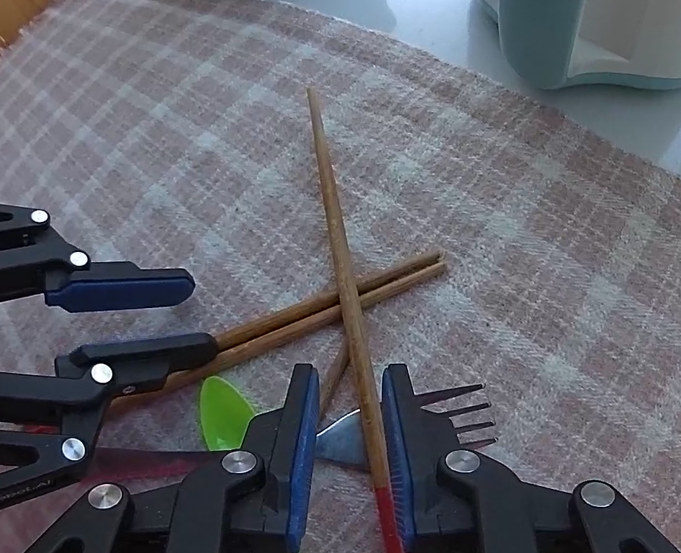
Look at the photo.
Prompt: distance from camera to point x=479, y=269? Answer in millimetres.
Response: 165

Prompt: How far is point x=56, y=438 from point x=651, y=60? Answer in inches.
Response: 11.0

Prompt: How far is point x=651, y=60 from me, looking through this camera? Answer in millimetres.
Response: 155

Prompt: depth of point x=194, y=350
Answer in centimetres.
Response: 15.3

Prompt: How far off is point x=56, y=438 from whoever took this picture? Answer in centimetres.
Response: 10.2

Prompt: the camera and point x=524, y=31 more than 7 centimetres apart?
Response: Yes

